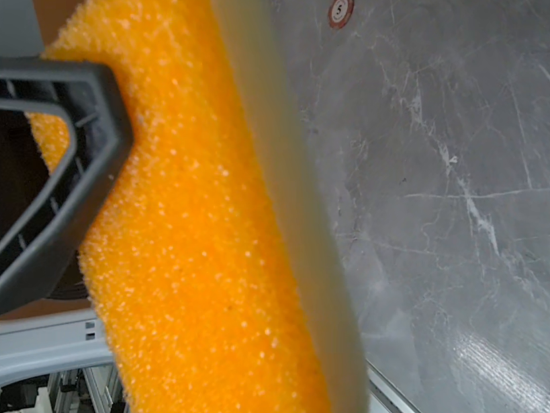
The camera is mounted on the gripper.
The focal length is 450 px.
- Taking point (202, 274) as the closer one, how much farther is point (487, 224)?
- It's 25.8 cm deeper.
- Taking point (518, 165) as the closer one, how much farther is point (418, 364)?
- It's 5.1 cm deeper.
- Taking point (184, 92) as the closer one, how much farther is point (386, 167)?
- It's 35.6 cm deeper.
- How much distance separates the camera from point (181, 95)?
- Estimated at 8.5 cm.
